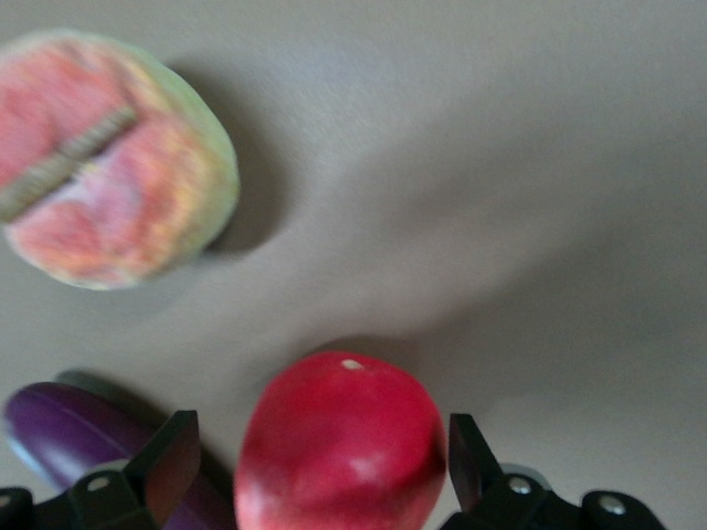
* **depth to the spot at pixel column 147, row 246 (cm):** 12.5
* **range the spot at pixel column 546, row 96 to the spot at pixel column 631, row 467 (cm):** 15.5
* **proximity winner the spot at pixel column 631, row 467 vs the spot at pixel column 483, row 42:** spot at pixel column 483, row 42
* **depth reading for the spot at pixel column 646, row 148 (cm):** 15.2
